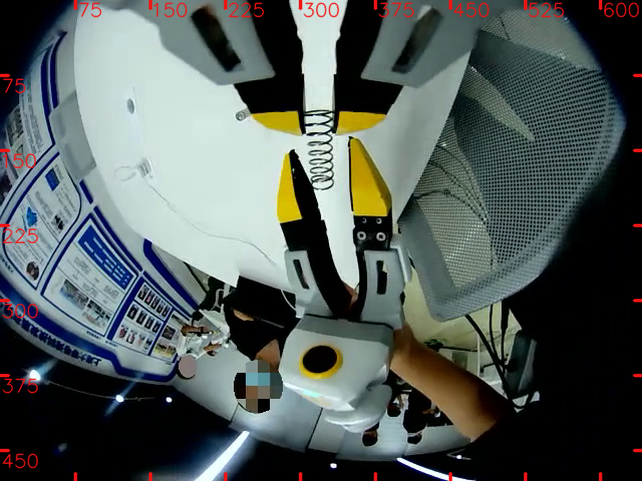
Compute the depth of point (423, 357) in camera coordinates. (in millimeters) 194
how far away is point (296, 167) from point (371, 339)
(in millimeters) 125
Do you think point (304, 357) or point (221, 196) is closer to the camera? point (304, 357)
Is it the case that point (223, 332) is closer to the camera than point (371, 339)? Nope
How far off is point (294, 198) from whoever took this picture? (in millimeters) 137
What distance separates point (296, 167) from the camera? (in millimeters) 136
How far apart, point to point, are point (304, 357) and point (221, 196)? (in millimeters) 372
